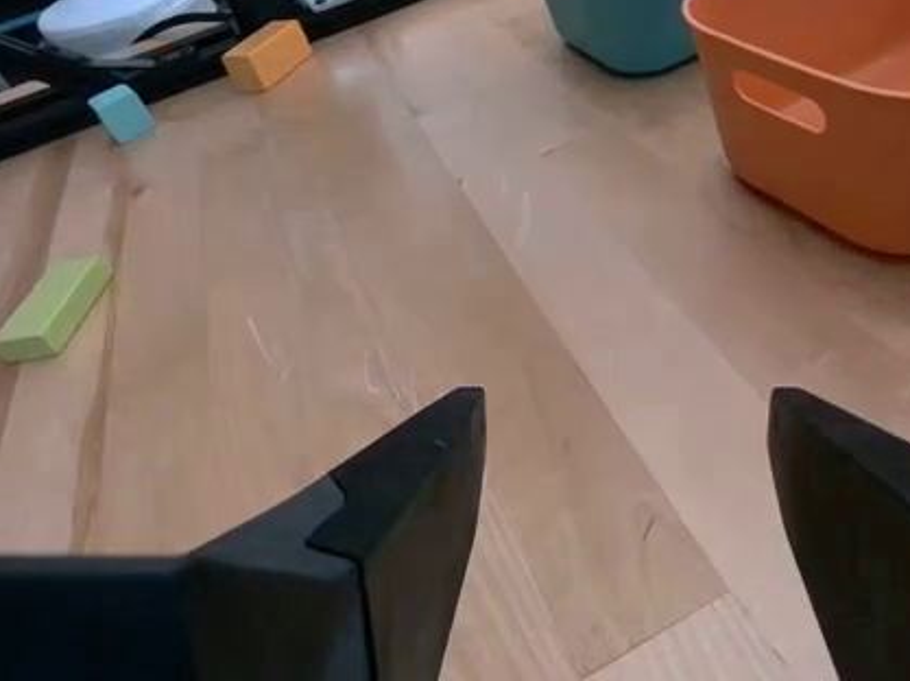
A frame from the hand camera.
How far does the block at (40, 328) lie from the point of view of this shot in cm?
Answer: 34.0
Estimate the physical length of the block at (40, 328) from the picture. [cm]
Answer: 6.5
